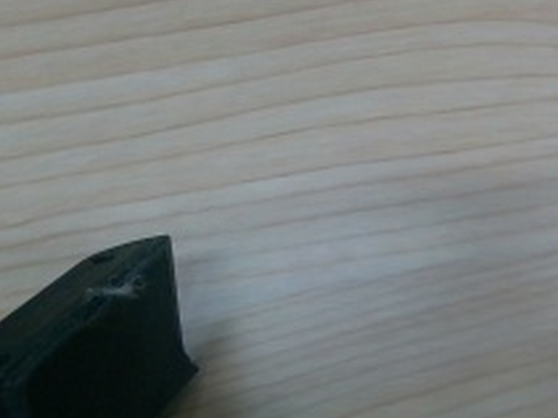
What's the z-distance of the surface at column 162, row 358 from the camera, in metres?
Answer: 0.088 m
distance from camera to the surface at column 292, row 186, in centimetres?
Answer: 12.0 cm
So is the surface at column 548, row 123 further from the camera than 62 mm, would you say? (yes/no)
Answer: Yes
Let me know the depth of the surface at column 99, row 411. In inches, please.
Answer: 3.0 in
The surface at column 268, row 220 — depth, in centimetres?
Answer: 11.8 cm
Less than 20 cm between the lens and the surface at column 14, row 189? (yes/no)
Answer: Yes
